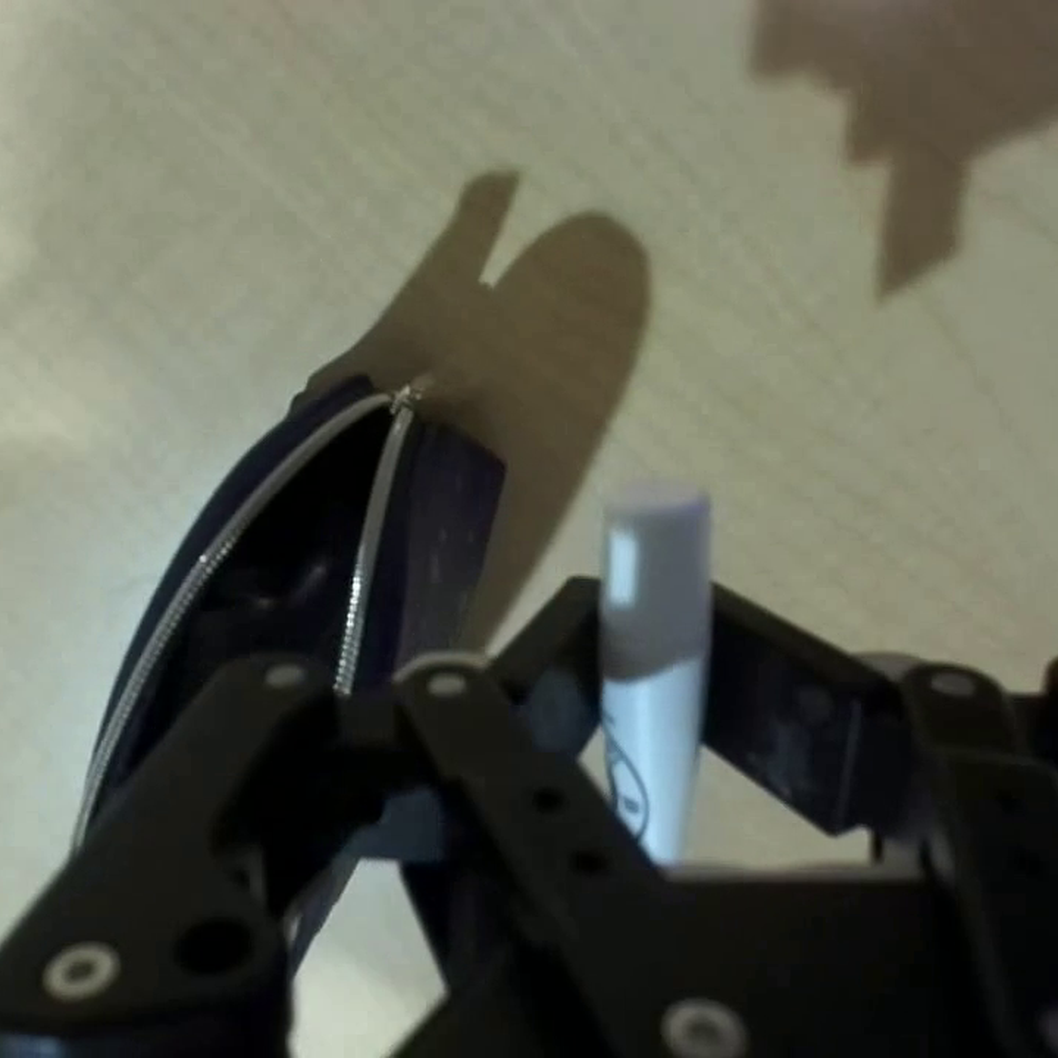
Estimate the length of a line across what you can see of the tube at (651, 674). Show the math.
Real size ≈ 1.6 cm
Endpoints: (601, 674), (709, 674)
Size in the image = 709 − 601 = 108 px
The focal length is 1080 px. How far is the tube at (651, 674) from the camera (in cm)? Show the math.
Depth = focal length × real size ÷ size in the image = 1080 × 1.6 ÷ 108 = 16.0 cm
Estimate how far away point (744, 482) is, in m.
0.288
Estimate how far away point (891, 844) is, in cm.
12.8
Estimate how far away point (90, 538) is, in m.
0.325
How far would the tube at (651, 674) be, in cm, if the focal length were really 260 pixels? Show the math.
Depth = focal length × real size ÷ size in the image = 260 × 1.6 ÷ 108 = 3.9 cm
